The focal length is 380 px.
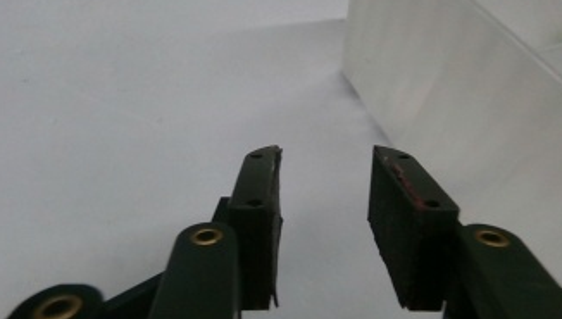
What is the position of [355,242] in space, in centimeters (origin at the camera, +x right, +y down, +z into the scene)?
(3.4, 3.8, 17.1)

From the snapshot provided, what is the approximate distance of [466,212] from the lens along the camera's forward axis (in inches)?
6.57

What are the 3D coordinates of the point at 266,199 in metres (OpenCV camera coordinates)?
(-0.003, 0.009, 0.081)

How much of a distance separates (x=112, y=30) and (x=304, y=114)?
143 mm

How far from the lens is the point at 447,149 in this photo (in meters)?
0.17

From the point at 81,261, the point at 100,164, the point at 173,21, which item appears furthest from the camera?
the point at 173,21

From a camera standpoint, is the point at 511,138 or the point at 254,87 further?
the point at 254,87

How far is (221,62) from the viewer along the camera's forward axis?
0.24 metres

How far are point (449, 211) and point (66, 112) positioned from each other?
201 mm

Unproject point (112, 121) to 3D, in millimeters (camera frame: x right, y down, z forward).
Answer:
(-90, -20, 203)

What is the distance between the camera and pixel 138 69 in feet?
0.75

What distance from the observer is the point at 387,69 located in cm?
19.0

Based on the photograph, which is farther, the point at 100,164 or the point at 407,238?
the point at 100,164

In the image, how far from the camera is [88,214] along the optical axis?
0.17 metres

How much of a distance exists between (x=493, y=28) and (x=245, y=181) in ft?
0.34

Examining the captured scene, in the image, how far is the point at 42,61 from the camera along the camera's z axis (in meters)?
0.23

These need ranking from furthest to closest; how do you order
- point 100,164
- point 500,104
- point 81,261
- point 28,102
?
point 28,102 → point 100,164 → point 81,261 → point 500,104

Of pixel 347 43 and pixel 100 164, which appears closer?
pixel 100 164

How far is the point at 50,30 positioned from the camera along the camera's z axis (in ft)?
0.80

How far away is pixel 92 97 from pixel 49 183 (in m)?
0.06

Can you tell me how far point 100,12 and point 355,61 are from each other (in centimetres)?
17.9

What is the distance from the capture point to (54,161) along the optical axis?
0.18 m

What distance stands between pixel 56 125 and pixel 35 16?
10.5 centimetres
